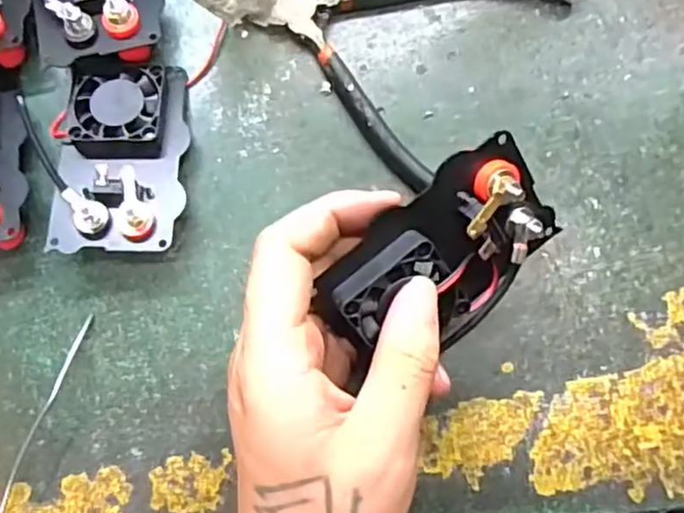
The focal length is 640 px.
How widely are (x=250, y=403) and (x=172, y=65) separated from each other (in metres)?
0.176

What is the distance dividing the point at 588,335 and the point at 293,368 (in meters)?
0.148

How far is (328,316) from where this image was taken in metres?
0.233

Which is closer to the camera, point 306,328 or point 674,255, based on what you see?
point 306,328

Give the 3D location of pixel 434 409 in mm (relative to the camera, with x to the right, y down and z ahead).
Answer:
(39, 67, 284)

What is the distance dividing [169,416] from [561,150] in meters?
0.212

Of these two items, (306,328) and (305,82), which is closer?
(306,328)

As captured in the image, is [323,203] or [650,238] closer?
[323,203]

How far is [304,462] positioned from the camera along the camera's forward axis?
0.659ft

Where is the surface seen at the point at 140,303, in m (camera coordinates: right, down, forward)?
(-0.094, 0.022, 0.288)

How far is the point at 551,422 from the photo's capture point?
0.927 ft

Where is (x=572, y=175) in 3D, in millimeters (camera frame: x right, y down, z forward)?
(101, -36, 297)

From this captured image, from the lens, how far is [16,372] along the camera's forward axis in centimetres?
28.2

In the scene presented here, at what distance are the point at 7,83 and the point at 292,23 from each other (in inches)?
5.44

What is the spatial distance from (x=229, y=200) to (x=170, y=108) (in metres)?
0.051

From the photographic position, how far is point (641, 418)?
283 mm

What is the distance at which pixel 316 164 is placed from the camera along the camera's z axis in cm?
29.5

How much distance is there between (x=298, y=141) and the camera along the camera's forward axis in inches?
11.68

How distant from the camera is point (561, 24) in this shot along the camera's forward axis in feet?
1.001

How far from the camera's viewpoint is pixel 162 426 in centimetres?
28.0

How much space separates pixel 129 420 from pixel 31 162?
4.95 inches
